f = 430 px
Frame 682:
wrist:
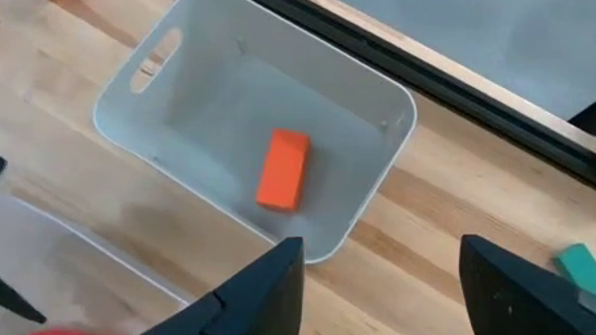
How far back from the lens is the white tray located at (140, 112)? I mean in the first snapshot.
It's about 14.0 inches away.
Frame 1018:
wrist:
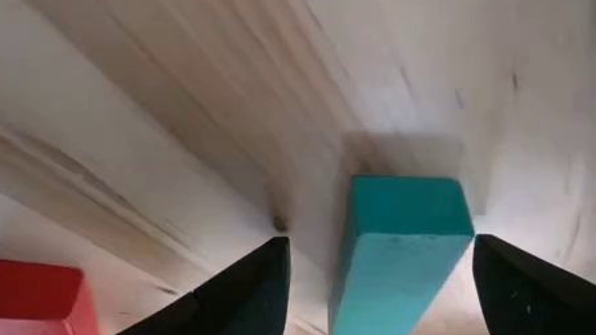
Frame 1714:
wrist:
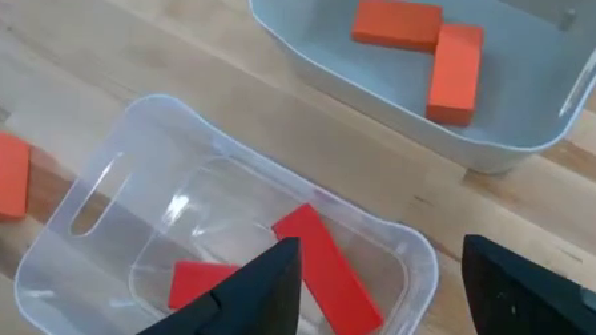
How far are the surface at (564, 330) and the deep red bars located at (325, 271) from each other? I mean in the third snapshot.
It's about 8.3 inches.
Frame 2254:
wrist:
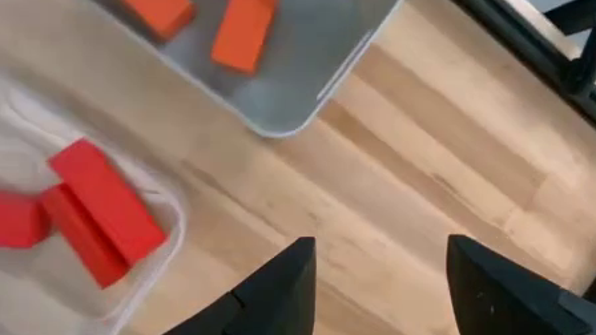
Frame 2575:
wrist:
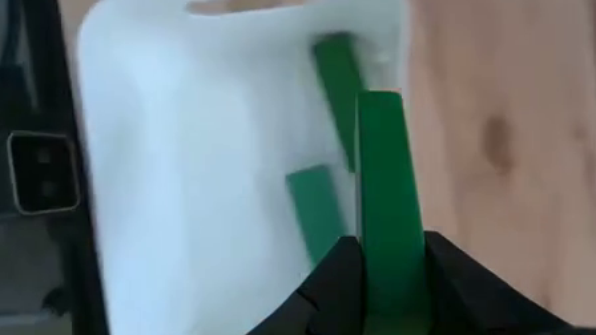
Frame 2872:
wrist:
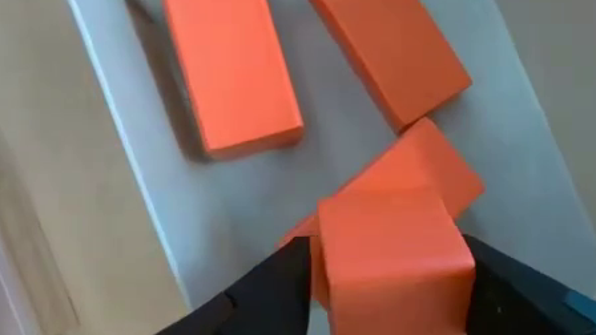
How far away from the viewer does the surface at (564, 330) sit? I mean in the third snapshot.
2.3 inches from the camera.
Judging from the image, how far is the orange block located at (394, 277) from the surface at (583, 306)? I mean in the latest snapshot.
Around 1.3 inches.
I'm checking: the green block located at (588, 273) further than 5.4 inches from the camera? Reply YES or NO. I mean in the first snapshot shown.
YES
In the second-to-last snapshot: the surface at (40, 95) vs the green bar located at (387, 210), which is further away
The surface at (40, 95) is deeper.
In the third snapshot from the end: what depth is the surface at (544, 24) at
Depth: 13.1 inches.
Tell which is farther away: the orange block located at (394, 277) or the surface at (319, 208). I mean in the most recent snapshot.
That would be the surface at (319, 208).
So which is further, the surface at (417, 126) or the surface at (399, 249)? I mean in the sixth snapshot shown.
Probably the surface at (417, 126).
